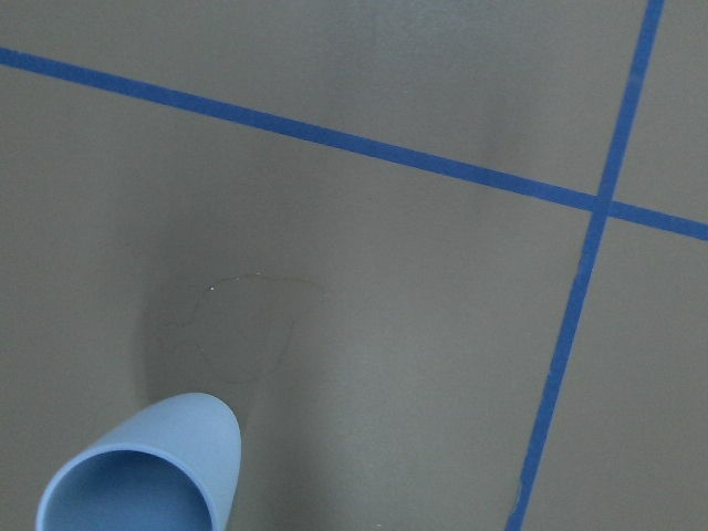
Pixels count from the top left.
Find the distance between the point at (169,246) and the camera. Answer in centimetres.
31.5 cm.
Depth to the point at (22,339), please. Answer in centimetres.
31.8 cm.
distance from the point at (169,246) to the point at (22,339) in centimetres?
11.0 cm.
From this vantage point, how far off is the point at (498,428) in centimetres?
32.8 cm.
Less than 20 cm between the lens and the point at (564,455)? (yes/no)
No.
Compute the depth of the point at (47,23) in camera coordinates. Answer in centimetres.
30.2 cm.
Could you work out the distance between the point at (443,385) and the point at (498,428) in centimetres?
4.6 cm.
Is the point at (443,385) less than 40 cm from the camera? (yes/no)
Yes.
